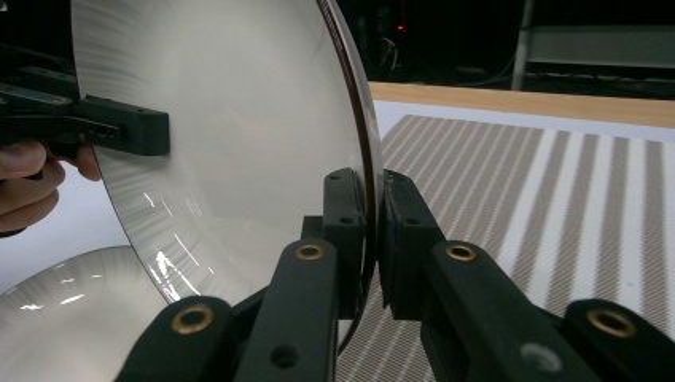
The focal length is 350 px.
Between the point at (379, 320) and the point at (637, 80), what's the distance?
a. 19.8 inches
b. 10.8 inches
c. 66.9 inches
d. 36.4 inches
c
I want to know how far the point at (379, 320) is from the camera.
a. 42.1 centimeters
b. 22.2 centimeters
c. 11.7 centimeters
b
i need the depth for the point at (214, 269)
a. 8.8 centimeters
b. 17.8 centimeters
b
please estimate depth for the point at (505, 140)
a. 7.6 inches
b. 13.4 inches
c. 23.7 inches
b
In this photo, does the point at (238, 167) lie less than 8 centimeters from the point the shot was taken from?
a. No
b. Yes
a
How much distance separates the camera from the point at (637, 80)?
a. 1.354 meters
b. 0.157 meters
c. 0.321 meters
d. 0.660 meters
a
